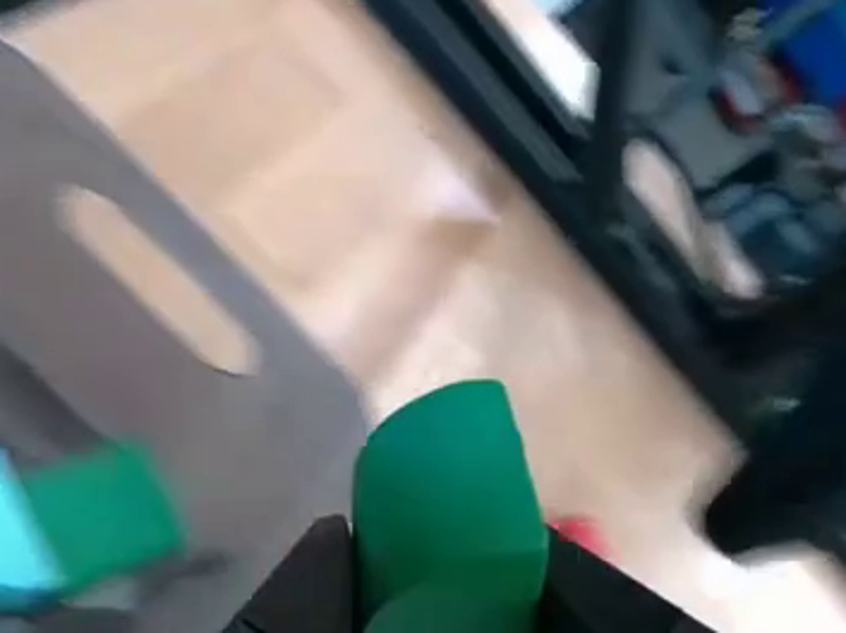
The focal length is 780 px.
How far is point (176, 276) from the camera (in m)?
0.265
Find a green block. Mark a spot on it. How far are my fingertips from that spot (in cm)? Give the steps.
Where the fingertips would meet: pixel (429, 553), depth ≈ 10.9 cm
Green block: pixel (446, 562), depth ≈ 8.1 cm
Forward = object depth − fingertip depth = 8.1 − 10.9 = -2.8 cm
Right of the fingertips ≈ -0.1 cm
Down from the fingertips ≈ -0.4 cm
Distance = √(forward² + right² + down²) = √((-2.8)² + (-0.1)² + (-0.4)²) = 2.8 cm
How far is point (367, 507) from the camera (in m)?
0.094
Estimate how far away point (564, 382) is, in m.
0.386
